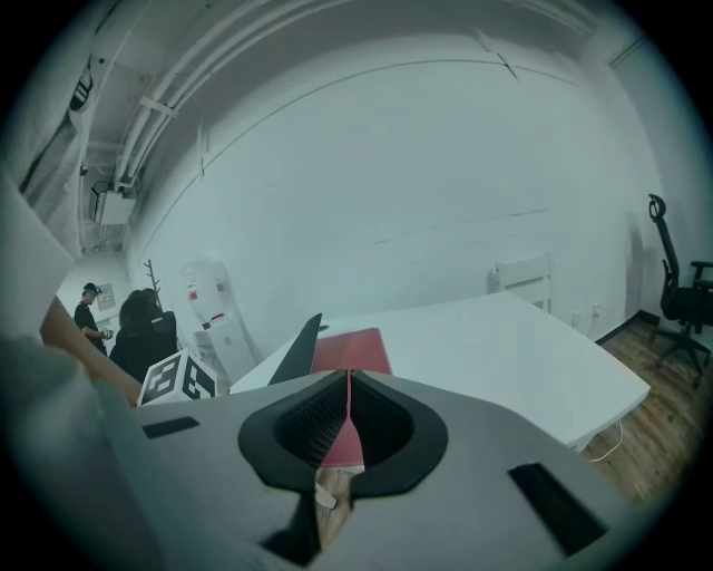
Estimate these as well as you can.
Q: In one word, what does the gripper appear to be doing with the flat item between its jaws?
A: Gripping
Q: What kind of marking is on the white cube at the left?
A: It has black, blocky square patterns like printed tracking codes.
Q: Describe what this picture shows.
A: A fisheye view from a gripper with black jaws shows a white table with a flat red item on it in a white-walled room, with people at the left and a black office chair at the right.
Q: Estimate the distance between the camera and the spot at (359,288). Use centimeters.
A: 87.4 centimetres
